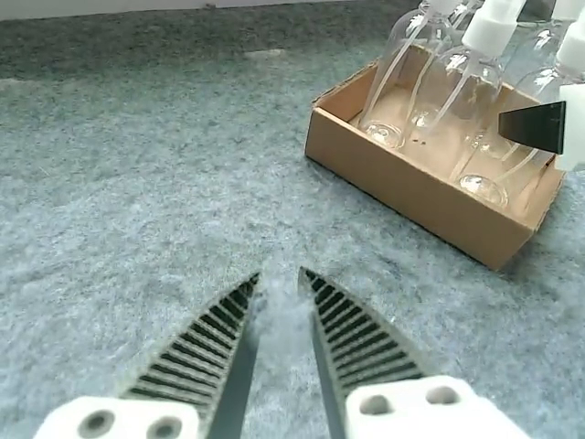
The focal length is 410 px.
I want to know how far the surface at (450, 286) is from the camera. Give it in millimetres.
247 millimetres from the camera.

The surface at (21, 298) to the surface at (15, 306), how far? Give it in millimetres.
Estimated: 5 millimetres.

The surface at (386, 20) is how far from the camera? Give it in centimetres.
Close to 48.4 centimetres.

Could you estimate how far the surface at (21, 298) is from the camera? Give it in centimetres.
20.2 centimetres or so.

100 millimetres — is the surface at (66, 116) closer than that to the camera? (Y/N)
N.

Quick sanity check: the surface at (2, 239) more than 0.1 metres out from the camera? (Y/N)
Y.

